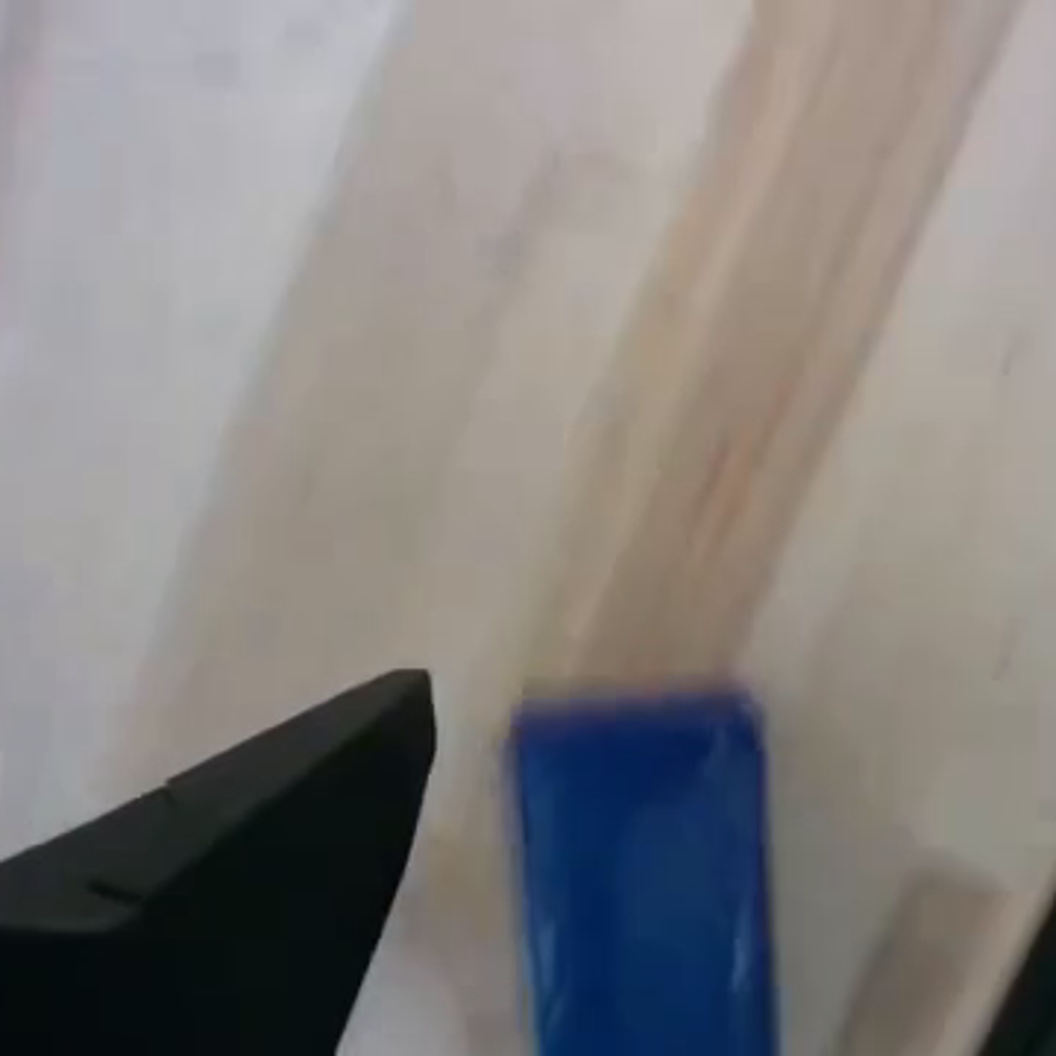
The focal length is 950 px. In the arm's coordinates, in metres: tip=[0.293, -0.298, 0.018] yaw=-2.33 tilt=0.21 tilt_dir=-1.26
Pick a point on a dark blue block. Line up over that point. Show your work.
Dark blue block: at (640, 863)
Spot straight below the gripper: (720, 632)
Offset right in the image ≈ -0.012 m
Offset up in the image ≈ -0.028 m
Image right, in the arm's axes = (cos(yaw), sin(yaw)) = (cos(-2.33), sin(-2.33)) = (-0.688, -0.725)
Image up, in the arm's axes = (-sin(yaw), cos(yaw)) = (0.725, -0.688)
Move = offset right × image right + offset up × image up = -0.012 × (-0.688, -0.725) + (-0.028) × (0.725, -0.688) = (-0.012, 0.028) m
New position = tip + move = (0.293, -0.298) + (-0.012, 0.028) = (0.281, -0.270) m
Length of the move = √((-0.012)² + 0.028²) = 0.030 m
Lined up to begin with (within 0.02 m)? 0.030 ≥ 0.02, so no
